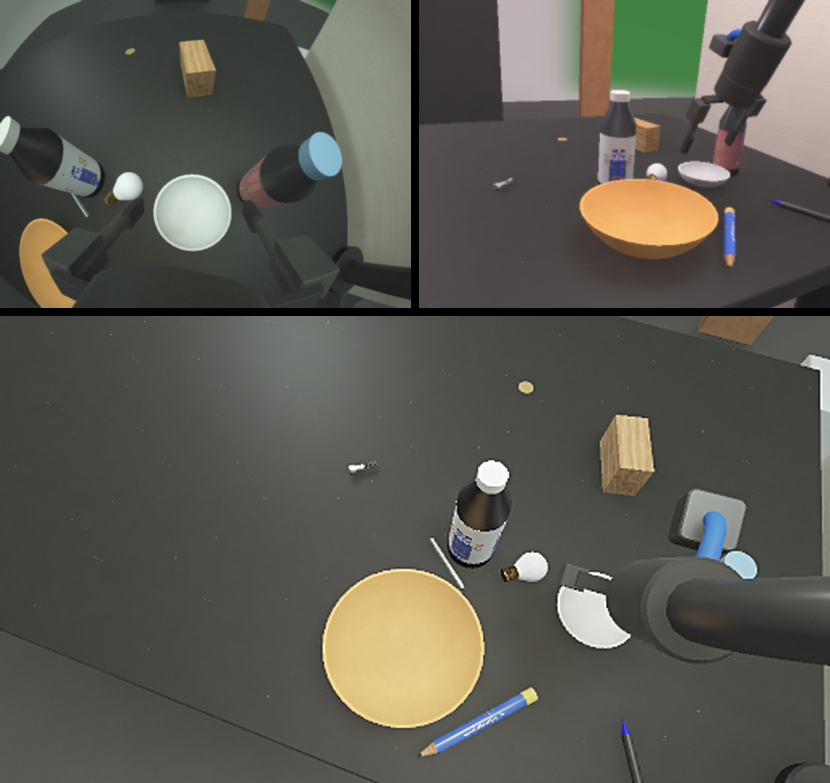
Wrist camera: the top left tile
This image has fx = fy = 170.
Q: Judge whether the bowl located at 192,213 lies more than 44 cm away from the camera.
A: No.
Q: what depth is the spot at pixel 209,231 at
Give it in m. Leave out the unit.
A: 0.201
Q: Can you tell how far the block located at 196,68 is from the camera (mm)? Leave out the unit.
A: 228
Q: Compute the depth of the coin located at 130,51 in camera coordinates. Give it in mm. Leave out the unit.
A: 319
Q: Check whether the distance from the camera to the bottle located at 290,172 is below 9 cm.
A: No.
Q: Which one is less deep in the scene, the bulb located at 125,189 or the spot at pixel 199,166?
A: bulb located at 125,189
